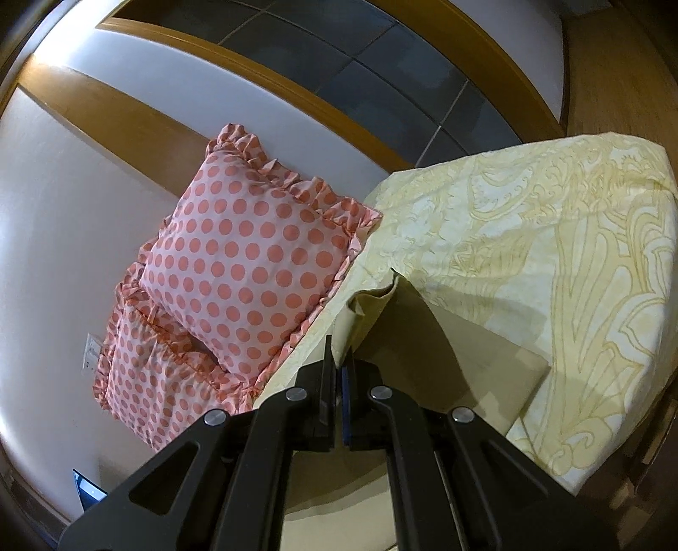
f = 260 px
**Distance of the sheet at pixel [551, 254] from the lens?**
12.4 cm

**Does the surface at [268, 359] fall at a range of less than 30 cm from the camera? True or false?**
False

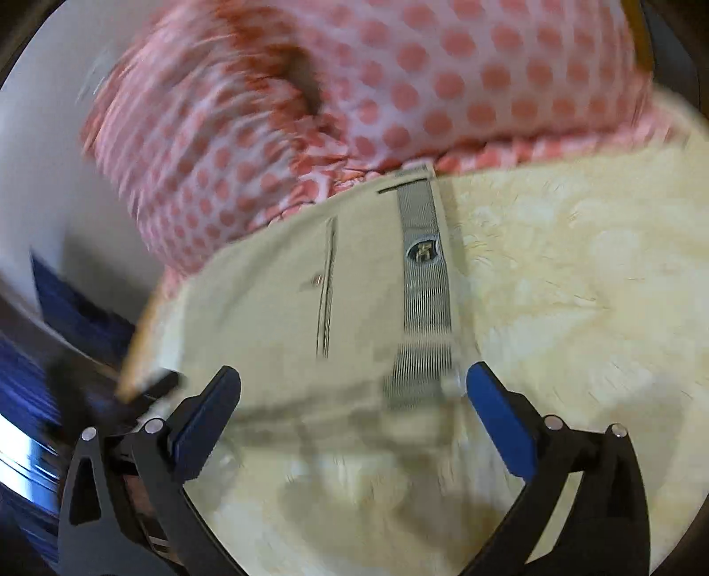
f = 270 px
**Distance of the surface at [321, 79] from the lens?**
26.8 cm

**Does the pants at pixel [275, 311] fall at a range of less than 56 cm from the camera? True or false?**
True

